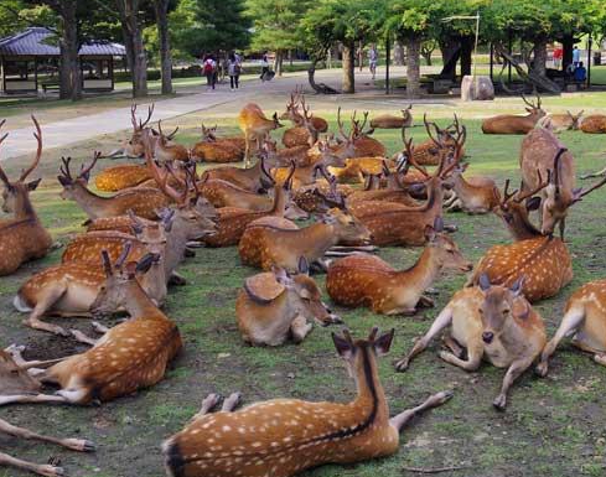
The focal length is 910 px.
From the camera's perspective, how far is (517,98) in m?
22.4

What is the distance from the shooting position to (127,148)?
11890 mm

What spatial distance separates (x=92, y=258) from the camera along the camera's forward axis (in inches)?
216

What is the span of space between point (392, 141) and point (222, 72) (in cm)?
3199

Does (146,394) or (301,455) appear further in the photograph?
(146,394)

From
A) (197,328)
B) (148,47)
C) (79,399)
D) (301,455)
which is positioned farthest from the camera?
(148,47)

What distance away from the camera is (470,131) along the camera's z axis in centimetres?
1462

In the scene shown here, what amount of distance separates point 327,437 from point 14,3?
35670mm

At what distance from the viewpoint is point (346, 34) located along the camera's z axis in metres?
23.6

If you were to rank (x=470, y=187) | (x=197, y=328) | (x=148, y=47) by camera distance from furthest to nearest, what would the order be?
(x=148, y=47)
(x=470, y=187)
(x=197, y=328)

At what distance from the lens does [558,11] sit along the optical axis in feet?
76.6

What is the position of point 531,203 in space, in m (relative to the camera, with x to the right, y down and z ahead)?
(1.49, -0.23, 5.95)

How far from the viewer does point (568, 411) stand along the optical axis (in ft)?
12.2

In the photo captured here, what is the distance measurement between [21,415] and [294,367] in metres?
1.24

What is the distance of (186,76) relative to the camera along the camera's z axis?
4743 centimetres

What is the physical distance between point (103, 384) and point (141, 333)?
345mm

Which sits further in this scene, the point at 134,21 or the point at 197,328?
the point at 134,21

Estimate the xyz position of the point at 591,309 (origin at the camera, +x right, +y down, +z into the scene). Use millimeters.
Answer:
(1346, 329, 4245)

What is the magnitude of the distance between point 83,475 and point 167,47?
2571cm

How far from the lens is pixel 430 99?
23.0 meters

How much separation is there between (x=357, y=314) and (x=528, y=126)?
9.51 metres

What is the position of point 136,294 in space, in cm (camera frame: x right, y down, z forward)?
(-81, 27, 448)

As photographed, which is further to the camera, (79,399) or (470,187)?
(470,187)
